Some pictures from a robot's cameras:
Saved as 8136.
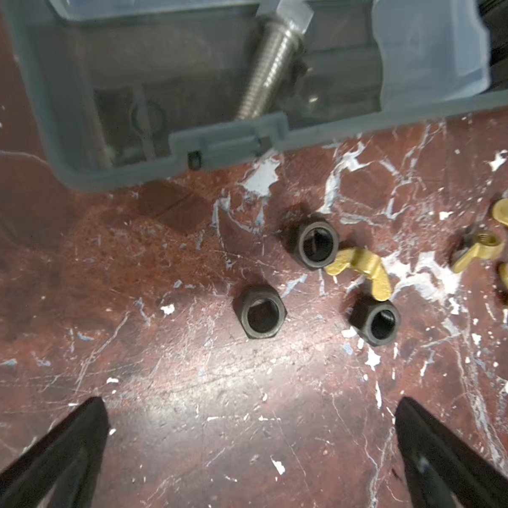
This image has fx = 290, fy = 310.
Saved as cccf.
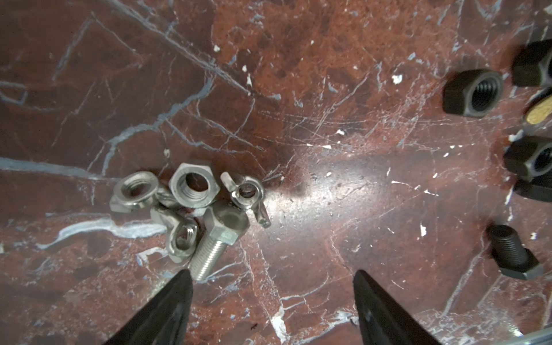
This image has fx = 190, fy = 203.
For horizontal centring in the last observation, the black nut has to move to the left.
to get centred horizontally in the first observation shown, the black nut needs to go left.
